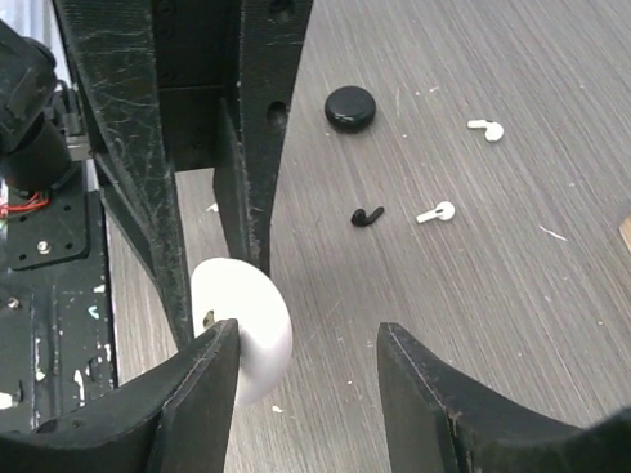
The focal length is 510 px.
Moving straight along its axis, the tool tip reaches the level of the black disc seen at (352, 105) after 13.4 inches.
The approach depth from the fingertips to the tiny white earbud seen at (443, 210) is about 9.2 inches.
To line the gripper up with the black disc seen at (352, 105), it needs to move 1.4 inches to the right.
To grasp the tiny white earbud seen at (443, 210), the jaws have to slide right.
